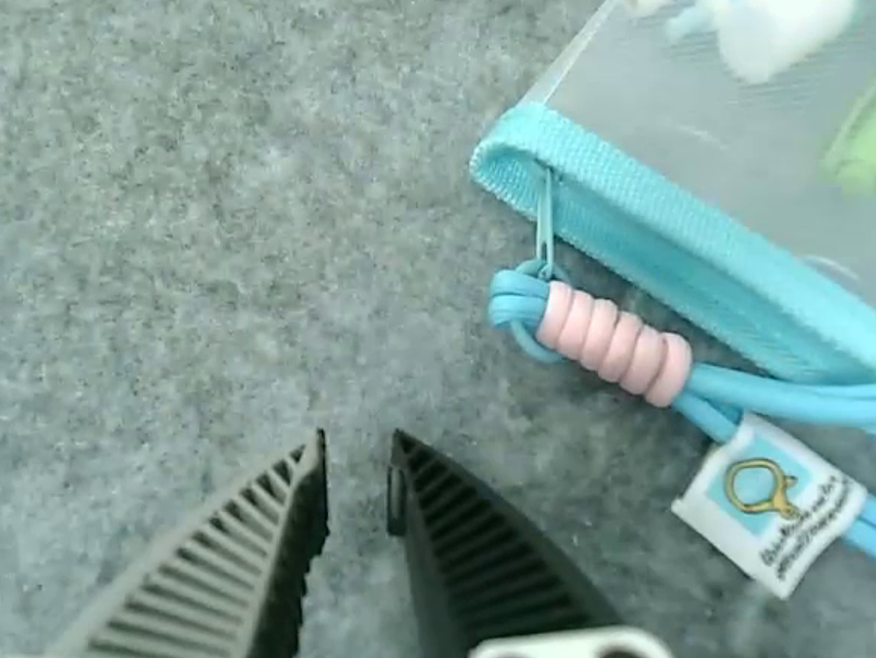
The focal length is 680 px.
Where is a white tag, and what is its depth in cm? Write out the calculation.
Position in the image: (765, 499)
Edges: (730, 558), (808, 449)
Size in the image = √((808 - 730)² + (558 - 449)²) = 134 px
Physical size ≈ 2.9 cm
Depth = focal length × physical size / size in the image = 680 × 2.9 / 134 = 14.7 cm
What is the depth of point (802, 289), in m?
0.136
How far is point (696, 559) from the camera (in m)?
0.144
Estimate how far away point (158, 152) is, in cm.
17.5
